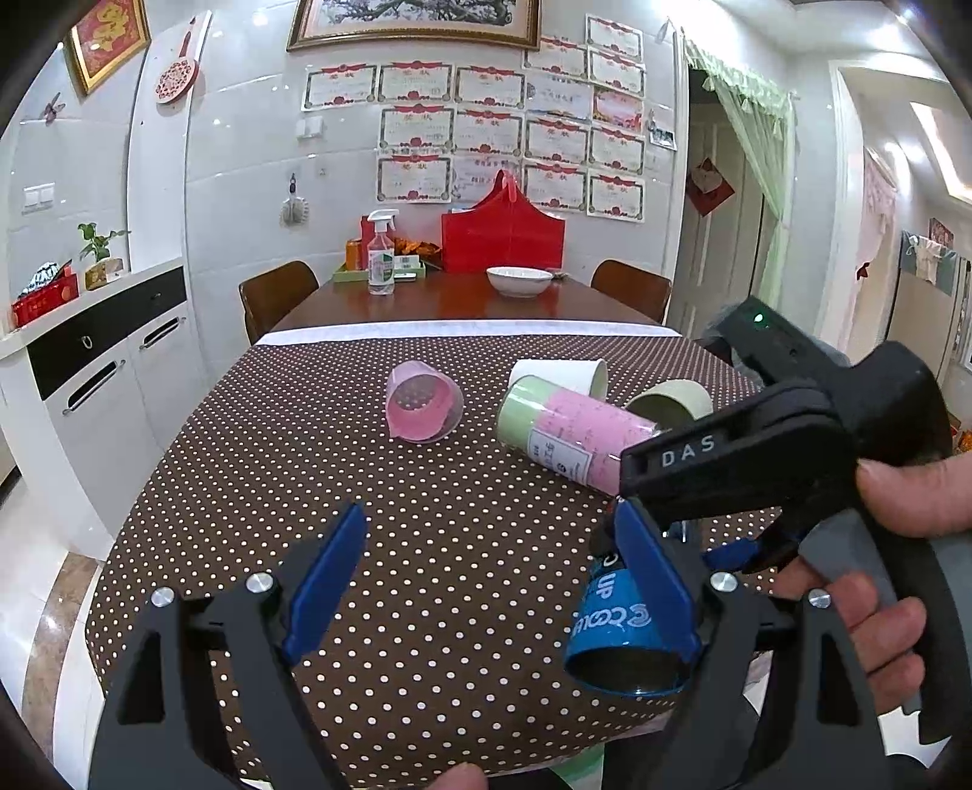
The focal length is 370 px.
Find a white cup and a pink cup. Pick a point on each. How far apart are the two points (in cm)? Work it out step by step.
White cup: at (585, 377), depth ~ 33.8 cm
Pink cup: at (423, 404), depth ~ 34.2 cm
Difference across the image ~ 15.2 cm
Depth difference = 34.2 - 33.8 = 0.4 cm
Total distance = sqrt(difference across the image**2 + depth difference**2) = sqrt(15.2**2 + 0.4**2) = 15.2 cm
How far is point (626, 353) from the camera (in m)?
0.589
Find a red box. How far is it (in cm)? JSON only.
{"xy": [504, 231], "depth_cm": 115.8}
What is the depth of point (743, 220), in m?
1.738
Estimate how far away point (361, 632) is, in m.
0.174
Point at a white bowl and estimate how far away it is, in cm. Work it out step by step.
Location: (514, 281)
Edges: (489, 280), (549, 284)
Apparent span = sqrt((549 - 489)**2 + (284 - 280)**2) = 60 px
Physical span ~ 14.9 cm
Depth = focal length * physical span / apparent span = 370 * 14.9 / 60 = 91.9 cm
